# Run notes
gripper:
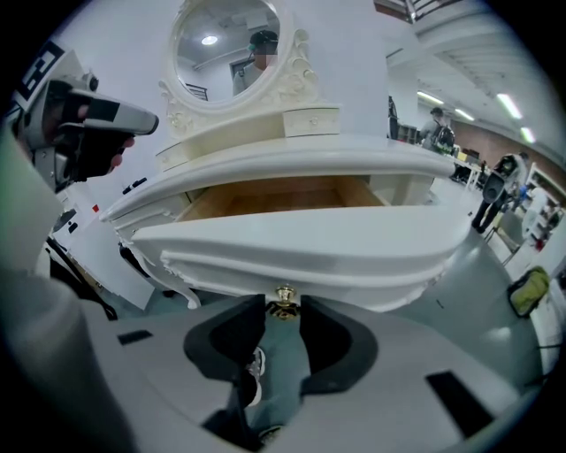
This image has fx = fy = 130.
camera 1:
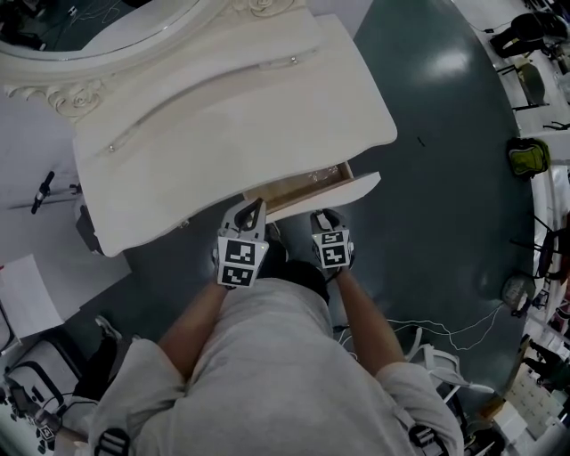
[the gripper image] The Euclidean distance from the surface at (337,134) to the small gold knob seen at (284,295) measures 18 inches.
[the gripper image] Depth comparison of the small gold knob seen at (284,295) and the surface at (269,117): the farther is the surface at (269,117).
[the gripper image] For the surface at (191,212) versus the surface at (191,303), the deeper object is the surface at (191,303).
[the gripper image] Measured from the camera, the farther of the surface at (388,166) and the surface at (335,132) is the surface at (335,132).
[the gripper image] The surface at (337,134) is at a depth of 13 inches.
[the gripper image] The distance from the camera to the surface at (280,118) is 14 inches.
